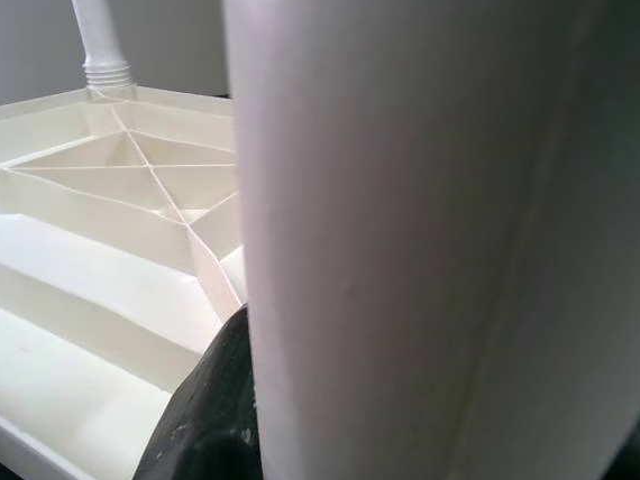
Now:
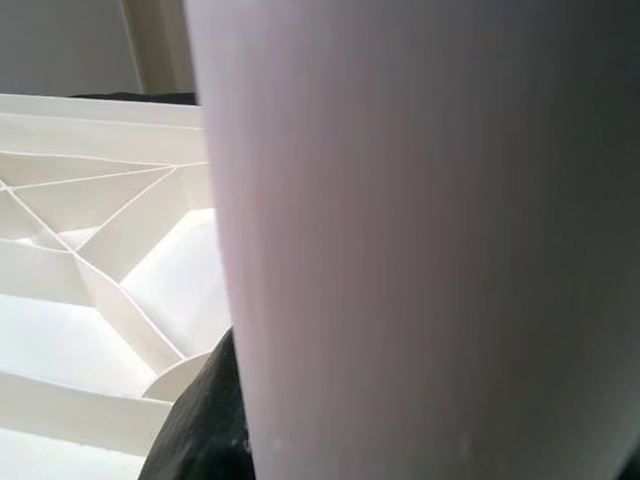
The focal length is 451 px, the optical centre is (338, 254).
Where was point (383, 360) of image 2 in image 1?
[338, 315]
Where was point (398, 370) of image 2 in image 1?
[350, 328]
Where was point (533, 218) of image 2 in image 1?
[489, 188]
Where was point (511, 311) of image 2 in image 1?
[462, 286]
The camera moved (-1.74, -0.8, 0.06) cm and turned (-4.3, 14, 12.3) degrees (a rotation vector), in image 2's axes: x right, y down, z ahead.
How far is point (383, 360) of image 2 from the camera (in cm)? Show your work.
Same point in image 1: (338, 315)
Lens distortion: small
Corrected for the turn = (338, 315) rotated by (4.3, -14, -12.3) degrees = (237, 293)
Parallax in x = 237 − 383 = -146 px
Pixels from centre = 237 − 338 = -101 px
Depth = (focal length × move right − pixels from centre × move ahead) / parallax = (451 × (-1.74) − (-101) × 0.06) / (-146) = (-784.74 − (-6.06)) / (-146) = -778.68 / (-146) = 5.3 cm
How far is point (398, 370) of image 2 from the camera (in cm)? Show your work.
Same point in image 1: (350, 328)
Lens distortion: small
Corrected for the turn = (350, 328) rotated by (4.3, -14, -12.3) degrees = (252, 302)
Parallax in x = 252 − 398 = -146 px
Pixels from centre = 252 − 338 = -86 px
Depth = (focal length × move right − pixels from centre × move ahead) / parallax = (451 × (-1.74) − (-86) × 0.06) / (-146) = (-784.74 − (-5.16)) / (-146) = -779.58 / (-146) = 5.3 cm
